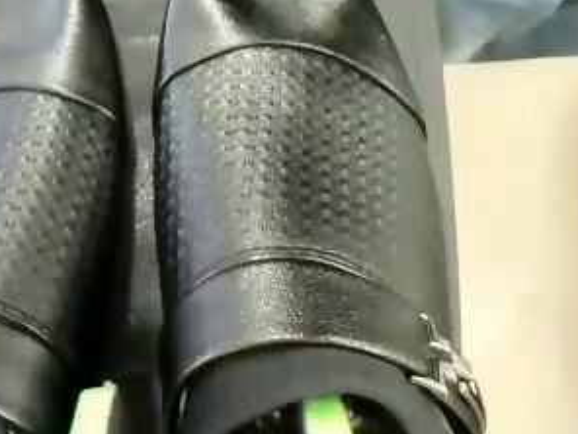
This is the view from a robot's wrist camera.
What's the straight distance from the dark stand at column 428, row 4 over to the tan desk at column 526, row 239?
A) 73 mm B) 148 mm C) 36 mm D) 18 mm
B)
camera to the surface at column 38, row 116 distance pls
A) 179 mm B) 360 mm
A)
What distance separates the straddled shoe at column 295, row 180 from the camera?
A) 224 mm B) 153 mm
B)
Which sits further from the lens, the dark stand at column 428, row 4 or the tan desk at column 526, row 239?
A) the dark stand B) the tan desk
B)
